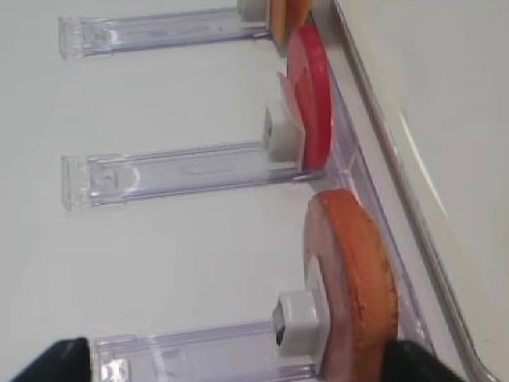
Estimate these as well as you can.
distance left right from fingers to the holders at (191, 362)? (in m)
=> 0.020 metres to the left
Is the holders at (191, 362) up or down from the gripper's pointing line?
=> down
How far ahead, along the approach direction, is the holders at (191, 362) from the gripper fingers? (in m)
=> 0.178 metres
